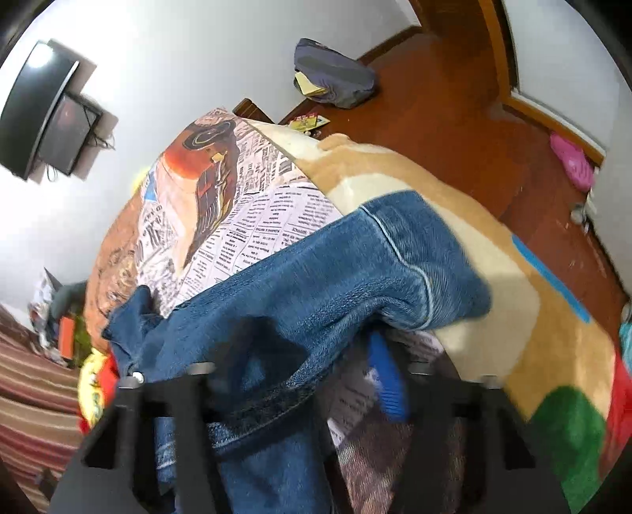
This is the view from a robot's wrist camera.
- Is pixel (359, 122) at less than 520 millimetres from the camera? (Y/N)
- N
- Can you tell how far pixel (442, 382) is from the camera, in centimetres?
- 6.5 centimetres
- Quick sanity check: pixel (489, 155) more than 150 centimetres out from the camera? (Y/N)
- N
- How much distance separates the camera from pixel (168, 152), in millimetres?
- 545 millimetres
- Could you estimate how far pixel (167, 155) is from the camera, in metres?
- 0.538 metres
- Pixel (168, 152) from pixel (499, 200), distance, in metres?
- 0.983 metres
